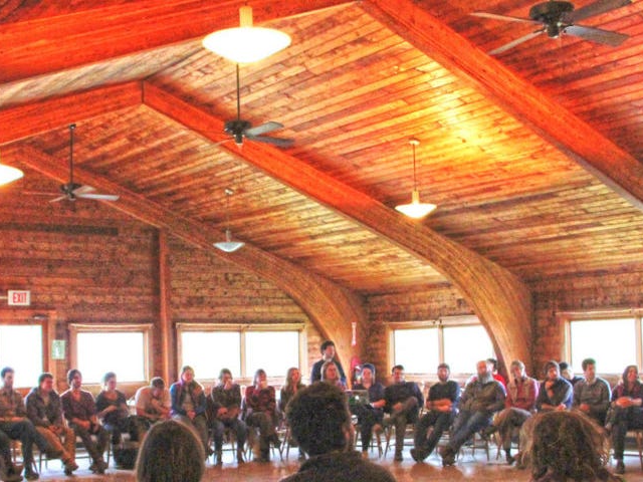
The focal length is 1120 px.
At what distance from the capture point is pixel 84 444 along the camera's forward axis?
11300 mm

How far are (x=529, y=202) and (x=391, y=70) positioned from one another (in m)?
3.29

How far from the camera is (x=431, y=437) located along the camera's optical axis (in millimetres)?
11539

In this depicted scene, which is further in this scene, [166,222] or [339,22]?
[166,222]

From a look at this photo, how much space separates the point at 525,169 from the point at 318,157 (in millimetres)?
2423

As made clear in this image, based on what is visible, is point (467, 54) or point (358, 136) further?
point (358, 136)

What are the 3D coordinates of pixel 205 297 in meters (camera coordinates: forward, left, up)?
(16.73, 1.74, -0.85)

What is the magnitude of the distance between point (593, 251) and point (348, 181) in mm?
3067

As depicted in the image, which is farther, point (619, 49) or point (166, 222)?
point (166, 222)

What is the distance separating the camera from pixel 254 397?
492 inches

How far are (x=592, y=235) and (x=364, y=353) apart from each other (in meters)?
5.41

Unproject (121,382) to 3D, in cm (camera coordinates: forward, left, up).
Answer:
(1585, 286, -202)

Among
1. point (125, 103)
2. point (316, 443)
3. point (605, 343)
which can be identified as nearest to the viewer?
point (316, 443)

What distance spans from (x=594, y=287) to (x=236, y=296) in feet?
17.9

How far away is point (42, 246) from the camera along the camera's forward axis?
1527 centimetres

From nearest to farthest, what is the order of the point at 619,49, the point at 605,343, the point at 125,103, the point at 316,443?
the point at 316,443 < the point at 619,49 < the point at 125,103 < the point at 605,343

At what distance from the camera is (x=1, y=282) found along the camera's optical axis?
14.9 metres

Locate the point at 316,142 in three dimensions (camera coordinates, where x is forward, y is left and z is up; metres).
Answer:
(12.19, 0.05, 1.08)

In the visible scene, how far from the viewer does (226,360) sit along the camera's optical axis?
17.1 metres

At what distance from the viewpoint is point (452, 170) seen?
39.7ft

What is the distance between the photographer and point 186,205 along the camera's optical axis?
15.3m

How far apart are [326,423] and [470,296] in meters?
12.3

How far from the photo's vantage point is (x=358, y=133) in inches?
459
